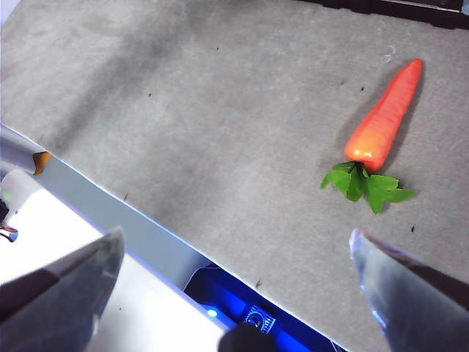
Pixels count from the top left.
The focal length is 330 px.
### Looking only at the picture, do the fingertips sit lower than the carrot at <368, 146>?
Yes.

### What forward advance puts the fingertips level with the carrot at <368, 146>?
Estimated 7.7 inches.

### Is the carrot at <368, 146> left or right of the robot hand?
For the carrot at <368, 146>, it's right.

